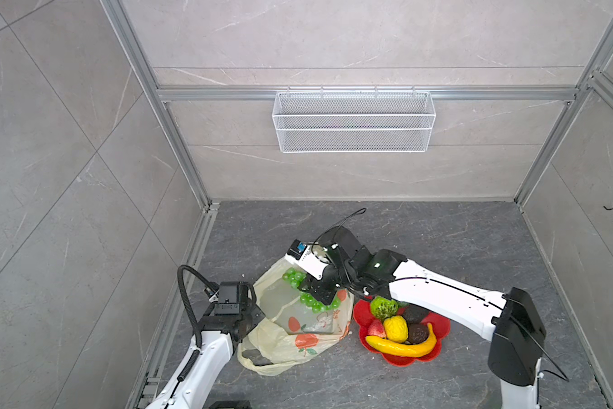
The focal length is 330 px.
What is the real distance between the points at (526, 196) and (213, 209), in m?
1.17
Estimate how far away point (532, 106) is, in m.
0.99
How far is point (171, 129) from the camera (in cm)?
100.4
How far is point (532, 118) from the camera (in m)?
1.02
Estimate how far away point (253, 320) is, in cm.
79.1
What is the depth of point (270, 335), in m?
0.87
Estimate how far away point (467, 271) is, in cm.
104.2
